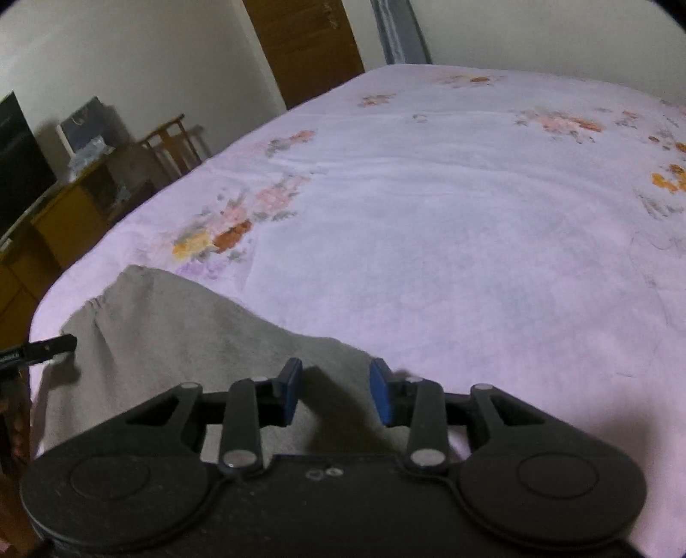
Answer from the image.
farthest of the point at column 360, row 247 and the point at column 398, row 523 - the point at column 360, row 247
3D dist the point at column 305, row 269 to the point at column 398, row 523 - 24 cm
the point at column 305, row 269 camera range - 27 cm
